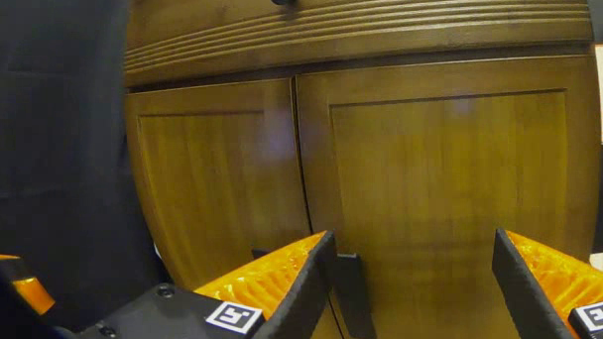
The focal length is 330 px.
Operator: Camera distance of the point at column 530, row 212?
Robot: 8.8 inches
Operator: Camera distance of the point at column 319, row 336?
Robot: 14.9 inches
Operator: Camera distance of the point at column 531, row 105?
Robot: 7.8 inches
